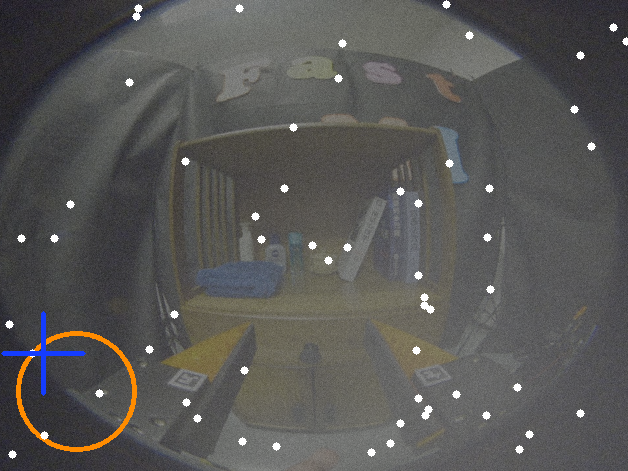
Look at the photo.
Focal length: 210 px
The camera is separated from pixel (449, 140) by 72.8 centimetres.
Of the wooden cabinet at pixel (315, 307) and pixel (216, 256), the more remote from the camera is pixel (216, 256).
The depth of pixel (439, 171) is 36.1 centimetres.
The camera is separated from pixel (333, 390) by 34.9 centimetres.
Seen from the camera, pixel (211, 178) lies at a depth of 51.2 centimetres.
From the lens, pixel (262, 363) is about 34.8 centimetres away.
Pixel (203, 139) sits 36.0 centimetres from the camera.
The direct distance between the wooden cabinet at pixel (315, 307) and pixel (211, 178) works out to 45.2 centimetres.
